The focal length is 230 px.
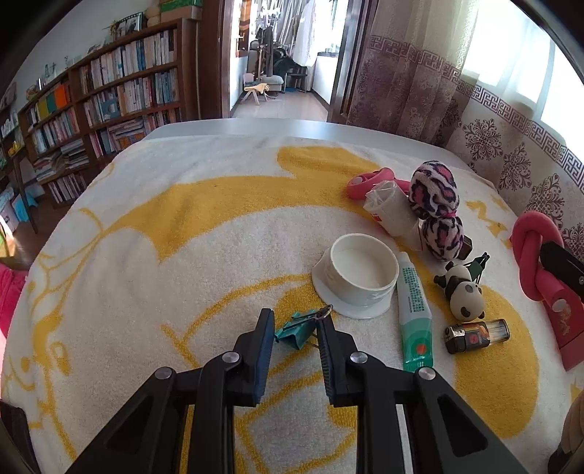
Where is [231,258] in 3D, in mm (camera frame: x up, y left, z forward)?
(-1, 48, 163)

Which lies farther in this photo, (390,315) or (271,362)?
(390,315)

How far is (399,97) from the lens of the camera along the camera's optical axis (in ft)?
1.40

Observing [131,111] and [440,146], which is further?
[131,111]

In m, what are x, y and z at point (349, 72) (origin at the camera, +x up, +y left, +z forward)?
(1.015, -0.298, 0.899)

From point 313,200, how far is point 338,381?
0.18 m

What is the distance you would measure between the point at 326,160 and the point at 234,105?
9.610 feet

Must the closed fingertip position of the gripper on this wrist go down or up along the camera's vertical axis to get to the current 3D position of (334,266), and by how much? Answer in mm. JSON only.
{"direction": "up", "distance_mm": 29}

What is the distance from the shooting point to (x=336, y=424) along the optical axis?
0.10m

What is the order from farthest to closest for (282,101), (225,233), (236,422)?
(282,101), (225,233), (236,422)

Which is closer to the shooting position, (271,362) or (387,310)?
(271,362)

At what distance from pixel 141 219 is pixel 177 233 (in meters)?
0.05

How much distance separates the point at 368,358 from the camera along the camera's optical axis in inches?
2.99

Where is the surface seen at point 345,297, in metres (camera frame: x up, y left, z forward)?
(-0.027, -0.032, 0.142)

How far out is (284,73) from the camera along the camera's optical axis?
2979 mm

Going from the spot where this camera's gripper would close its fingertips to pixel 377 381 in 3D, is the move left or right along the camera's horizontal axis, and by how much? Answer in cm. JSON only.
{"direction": "right", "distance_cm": 2.8}

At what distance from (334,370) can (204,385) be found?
46 mm

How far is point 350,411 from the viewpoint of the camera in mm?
100

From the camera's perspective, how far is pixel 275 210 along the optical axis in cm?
20.4

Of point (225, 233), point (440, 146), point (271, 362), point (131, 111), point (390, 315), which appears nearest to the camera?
point (271, 362)

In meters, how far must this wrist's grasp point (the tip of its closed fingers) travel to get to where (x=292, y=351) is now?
0.02

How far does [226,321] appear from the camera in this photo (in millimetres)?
130

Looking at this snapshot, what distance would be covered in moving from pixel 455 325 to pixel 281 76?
432.3 centimetres

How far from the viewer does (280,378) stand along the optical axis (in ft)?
0.36

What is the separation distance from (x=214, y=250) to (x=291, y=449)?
5.75 inches

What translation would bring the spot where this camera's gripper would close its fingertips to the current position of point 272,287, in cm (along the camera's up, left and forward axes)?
(1.4, 1.5, 2.0)

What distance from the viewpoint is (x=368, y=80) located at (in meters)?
0.45
